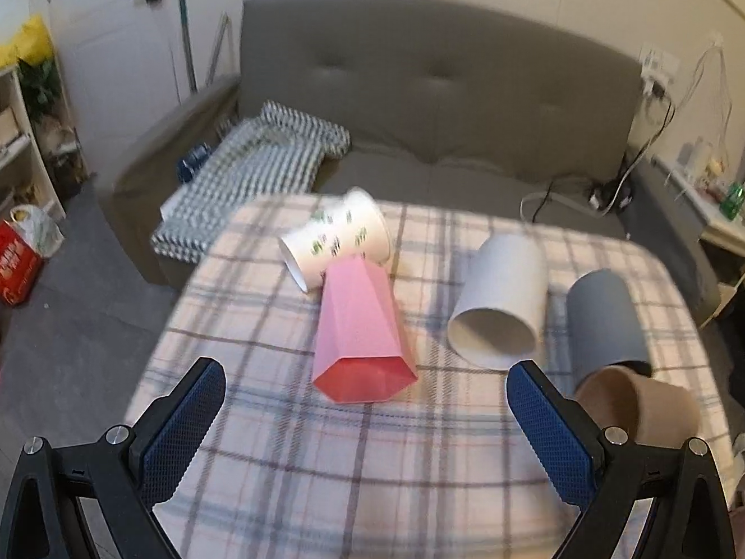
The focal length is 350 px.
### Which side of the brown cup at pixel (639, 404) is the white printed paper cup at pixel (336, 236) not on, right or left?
Right.

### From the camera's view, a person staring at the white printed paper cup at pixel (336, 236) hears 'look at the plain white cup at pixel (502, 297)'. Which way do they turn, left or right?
Right.

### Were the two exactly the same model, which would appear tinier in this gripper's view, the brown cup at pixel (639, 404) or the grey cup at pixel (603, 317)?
The grey cup.

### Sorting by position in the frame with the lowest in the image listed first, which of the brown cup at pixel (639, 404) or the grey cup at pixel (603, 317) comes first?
The brown cup.

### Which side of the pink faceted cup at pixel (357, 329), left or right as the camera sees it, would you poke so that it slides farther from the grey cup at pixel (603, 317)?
Right.

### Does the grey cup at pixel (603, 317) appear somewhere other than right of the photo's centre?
No.

